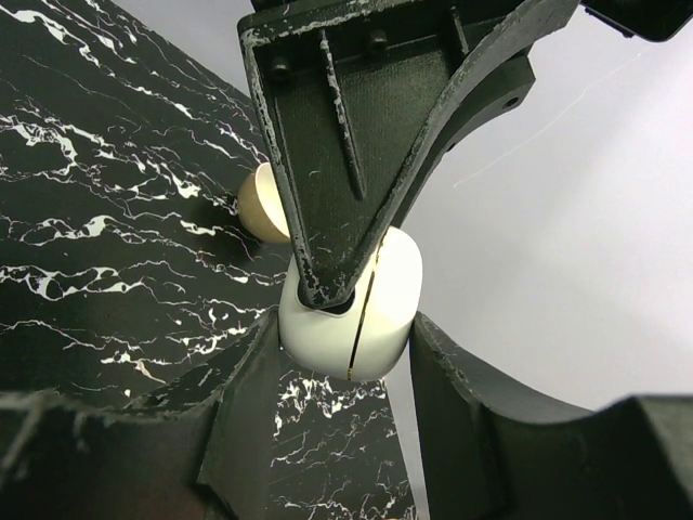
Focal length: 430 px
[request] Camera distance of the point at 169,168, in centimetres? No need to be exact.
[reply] ~51 centimetres
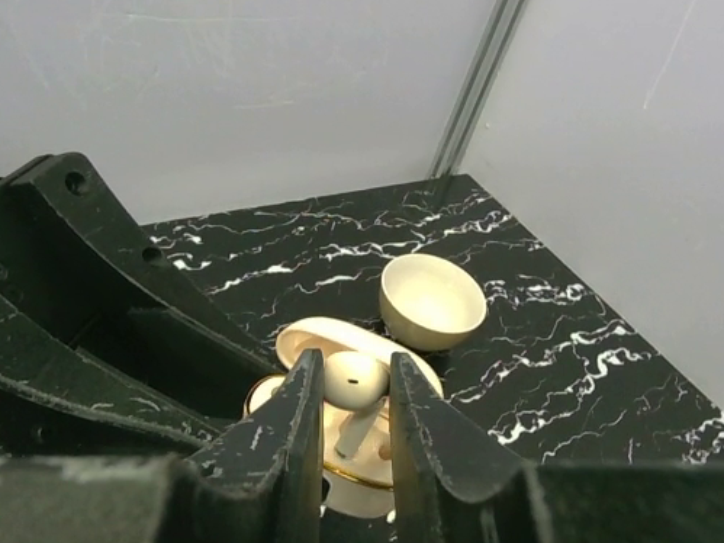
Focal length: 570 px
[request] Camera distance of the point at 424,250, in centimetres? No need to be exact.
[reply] ~75 centimetres
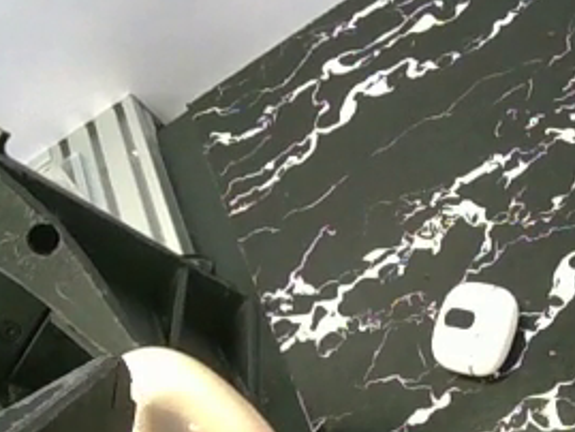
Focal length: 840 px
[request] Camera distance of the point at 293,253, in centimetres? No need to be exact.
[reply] ~58 centimetres
